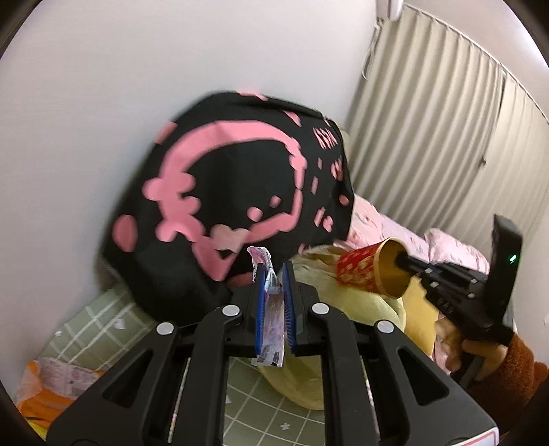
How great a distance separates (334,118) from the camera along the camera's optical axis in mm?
1167

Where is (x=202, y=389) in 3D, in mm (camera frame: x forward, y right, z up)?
(42, -19, -47)

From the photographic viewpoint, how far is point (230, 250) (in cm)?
28.9

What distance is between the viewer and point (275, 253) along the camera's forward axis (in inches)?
15.12

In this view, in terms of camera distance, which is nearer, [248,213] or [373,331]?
[373,331]

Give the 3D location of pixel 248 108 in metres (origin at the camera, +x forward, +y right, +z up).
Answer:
(0.311, -0.038, 0.184)

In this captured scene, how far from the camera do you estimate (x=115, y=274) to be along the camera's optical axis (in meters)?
0.193

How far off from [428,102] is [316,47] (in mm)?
1478

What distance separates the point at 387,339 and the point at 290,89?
22.35 inches

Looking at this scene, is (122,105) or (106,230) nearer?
(122,105)

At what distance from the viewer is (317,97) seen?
0.695 metres

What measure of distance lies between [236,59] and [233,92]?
0.193 ft

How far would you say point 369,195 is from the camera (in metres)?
1.865

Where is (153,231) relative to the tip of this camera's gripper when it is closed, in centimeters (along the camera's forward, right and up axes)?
(7.6, -13.1, 2.3)

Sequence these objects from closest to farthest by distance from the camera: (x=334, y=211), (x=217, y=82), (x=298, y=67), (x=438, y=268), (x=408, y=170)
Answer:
(x=438, y=268) < (x=217, y=82) < (x=298, y=67) < (x=334, y=211) < (x=408, y=170)

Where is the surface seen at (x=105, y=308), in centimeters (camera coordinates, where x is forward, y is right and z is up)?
(20.1, -22.8, -12.0)

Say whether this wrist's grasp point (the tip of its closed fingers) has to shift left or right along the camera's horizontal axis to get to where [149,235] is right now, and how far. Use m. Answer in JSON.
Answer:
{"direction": "left", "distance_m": 0.134}

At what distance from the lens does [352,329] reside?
0.216 ft

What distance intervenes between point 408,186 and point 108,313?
2126mm

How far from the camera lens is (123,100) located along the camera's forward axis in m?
0.151

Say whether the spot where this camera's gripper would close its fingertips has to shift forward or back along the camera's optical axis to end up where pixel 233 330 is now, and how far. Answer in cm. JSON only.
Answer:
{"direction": "back", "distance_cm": 5.9}

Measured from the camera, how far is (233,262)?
12.30 inches

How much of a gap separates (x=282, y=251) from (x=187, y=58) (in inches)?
14.26

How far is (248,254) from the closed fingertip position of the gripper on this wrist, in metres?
0.204

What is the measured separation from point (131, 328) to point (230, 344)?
8.98 inches

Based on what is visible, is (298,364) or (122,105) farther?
(298,364)

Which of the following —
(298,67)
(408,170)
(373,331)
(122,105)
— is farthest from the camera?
(408,170)
